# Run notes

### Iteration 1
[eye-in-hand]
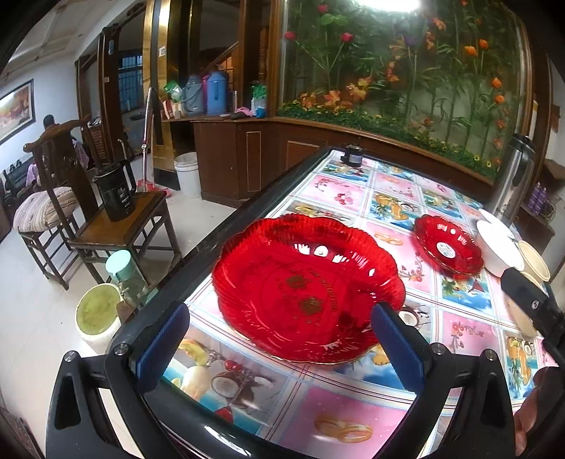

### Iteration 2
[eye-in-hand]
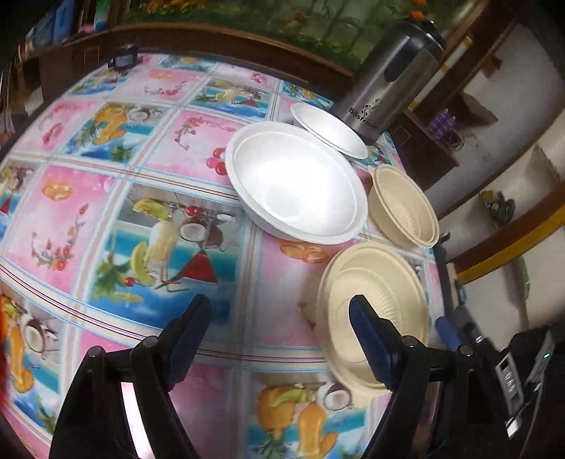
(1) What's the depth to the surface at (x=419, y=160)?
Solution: 114.7 centimetres
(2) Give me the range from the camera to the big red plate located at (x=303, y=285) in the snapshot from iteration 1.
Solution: 25.5 centimetres
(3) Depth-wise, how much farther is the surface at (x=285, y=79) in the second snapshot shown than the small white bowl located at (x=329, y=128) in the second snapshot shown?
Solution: 10.1 centimetres
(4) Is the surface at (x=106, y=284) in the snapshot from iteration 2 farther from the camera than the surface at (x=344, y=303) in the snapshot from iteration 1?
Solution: no
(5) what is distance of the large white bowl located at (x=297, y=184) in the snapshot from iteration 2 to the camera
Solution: 24.6 centimetres
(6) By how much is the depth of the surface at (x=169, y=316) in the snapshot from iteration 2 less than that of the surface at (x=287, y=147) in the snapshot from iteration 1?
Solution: 126.4 centimetres
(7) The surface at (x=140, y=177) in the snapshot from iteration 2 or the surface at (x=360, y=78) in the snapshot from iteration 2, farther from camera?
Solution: the surface at (x=360, y=78) in the snapshot from iteration 2
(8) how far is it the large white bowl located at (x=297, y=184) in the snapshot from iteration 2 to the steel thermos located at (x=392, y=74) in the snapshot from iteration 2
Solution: 26.0 centimetres
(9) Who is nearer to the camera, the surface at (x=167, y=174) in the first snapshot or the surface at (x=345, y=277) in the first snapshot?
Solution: the surface at (x=345, y=277) in the first snapshot
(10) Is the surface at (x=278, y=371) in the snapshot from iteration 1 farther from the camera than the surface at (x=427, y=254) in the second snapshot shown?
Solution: no
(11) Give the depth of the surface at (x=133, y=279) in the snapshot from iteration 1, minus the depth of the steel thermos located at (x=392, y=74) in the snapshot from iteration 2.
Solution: 12.2 centimetres
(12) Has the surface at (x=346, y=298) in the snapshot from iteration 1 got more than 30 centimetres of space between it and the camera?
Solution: no
